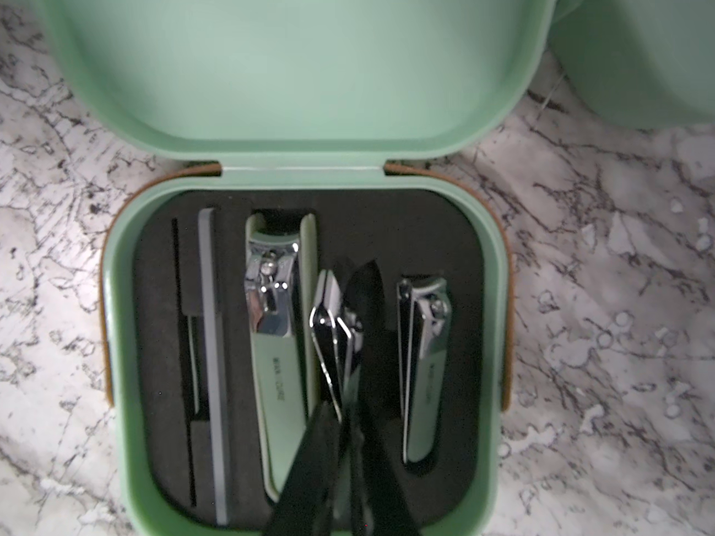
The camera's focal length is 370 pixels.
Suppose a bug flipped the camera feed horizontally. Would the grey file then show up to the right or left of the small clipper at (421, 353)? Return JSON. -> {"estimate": "right"}
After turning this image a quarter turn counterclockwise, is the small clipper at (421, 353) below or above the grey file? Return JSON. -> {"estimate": "above"}
